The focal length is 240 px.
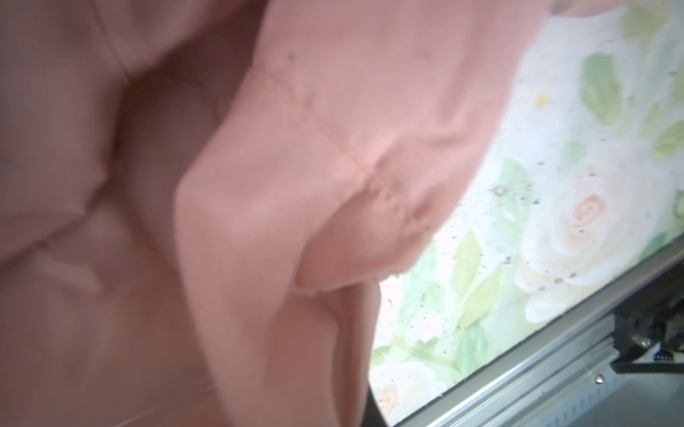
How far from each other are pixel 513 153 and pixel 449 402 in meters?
0.182

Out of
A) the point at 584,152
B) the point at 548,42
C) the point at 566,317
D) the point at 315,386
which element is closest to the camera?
the point at 315,386

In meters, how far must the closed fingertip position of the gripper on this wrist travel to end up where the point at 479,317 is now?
0.136

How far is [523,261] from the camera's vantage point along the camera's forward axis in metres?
0.171

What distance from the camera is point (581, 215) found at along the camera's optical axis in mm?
172

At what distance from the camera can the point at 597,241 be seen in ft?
0.610

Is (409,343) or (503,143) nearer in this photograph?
(503,143)

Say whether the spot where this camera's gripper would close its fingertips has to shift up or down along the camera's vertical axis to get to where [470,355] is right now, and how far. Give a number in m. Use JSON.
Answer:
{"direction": "down", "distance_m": 0.057}

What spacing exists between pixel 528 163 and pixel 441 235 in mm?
68

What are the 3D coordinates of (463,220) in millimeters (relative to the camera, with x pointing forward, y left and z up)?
(147, -80, -8)

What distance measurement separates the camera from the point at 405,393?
17.6cm

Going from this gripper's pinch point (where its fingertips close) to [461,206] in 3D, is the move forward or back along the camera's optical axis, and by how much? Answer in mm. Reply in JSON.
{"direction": "forward", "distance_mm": 50}

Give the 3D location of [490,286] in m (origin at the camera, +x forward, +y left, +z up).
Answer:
(0.169, -0.110, -0.053)

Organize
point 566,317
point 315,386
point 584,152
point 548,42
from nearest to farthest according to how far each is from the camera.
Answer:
point 315,386 < point 548,42 < point 584,152 < point 566,317

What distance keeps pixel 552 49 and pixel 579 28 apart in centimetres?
1.9

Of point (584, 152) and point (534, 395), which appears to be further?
point (534, 395)

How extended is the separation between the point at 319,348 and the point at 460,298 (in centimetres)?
12.5

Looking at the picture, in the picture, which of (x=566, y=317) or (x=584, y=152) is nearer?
(x=584, y=152)

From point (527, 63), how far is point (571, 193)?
0.093m

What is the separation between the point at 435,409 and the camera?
188 millimetres

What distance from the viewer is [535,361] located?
20.9 centimetres

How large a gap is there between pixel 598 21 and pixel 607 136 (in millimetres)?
67

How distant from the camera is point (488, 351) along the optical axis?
18.8 cm

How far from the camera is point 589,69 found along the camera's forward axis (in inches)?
5.54

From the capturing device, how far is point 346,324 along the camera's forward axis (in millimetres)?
89

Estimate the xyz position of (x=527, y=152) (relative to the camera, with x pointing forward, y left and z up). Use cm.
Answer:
(14.6, -11.8, 3.0)

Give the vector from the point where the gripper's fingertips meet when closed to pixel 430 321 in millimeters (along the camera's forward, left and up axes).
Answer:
(69, -67, -23)
